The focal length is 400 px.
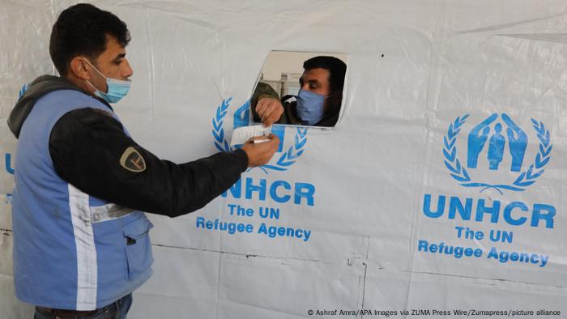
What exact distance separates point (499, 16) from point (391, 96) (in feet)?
1.50

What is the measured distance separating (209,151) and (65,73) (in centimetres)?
62

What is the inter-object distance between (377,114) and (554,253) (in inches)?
32.4

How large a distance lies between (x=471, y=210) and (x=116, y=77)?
4.24ft

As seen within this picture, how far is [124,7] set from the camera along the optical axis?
5.31ft

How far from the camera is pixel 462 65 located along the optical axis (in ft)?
4.73

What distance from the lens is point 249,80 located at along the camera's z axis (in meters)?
1.56

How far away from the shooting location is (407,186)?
4.94ft

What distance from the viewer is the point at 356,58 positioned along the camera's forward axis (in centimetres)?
150

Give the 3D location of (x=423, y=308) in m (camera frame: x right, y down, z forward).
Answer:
(0.55, 0.59, 1.57)

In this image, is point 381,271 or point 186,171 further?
point 381,271

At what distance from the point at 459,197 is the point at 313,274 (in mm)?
631

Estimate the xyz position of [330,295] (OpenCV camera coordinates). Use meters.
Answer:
(0.19, 0.54, 1.61)

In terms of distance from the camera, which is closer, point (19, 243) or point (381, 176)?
point (19, 243)

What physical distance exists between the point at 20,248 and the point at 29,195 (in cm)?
18

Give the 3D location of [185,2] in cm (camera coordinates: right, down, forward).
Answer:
(-39, -62, 158)

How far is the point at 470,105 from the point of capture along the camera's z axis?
1447mm

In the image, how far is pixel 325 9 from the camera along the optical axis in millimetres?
1508

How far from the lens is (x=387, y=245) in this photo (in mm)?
1548

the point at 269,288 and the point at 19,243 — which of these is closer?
the point at 19,243

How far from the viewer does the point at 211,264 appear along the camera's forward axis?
1.67 metres
